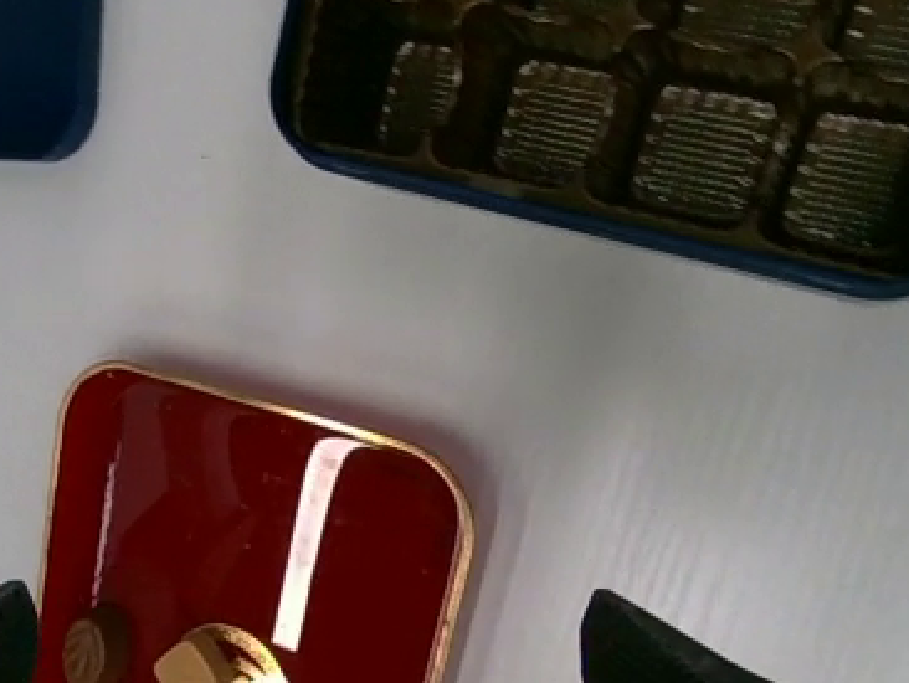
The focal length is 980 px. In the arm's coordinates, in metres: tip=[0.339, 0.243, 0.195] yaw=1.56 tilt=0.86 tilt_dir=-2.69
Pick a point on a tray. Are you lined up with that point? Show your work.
Tray: at (274, 515)
Spot straight below the gripper: (572, 481)
Error right in the picture ≈ -0.107 m
Error up in the picture ≈ -0.018 m
Picture right, in the arm's axes = (cos(yaw), sin(yaw)) = (cos(1.56), sin(1.56)) = (0.011, 1.000)
Picture up, in the arm's axes = (-sin(yaw), cos(yaw)) = (-1.000, 0.011)
Move = error right * picture right + error up * picture up = -0.107 * (0.011, 1.000) + (-0.018) * (-1.000, 0.011) = (0.017, -0.107) m
Goal = tip + move = (0.339, 0.243) + (0.017, -0.107) = (0.356, 0.136) m
Distance to move = sqrt(0.017^2 + (-0.107)^2) = 0.108 m
Lined up (within 0.02 m)? 0.108 >= 0.02, so no
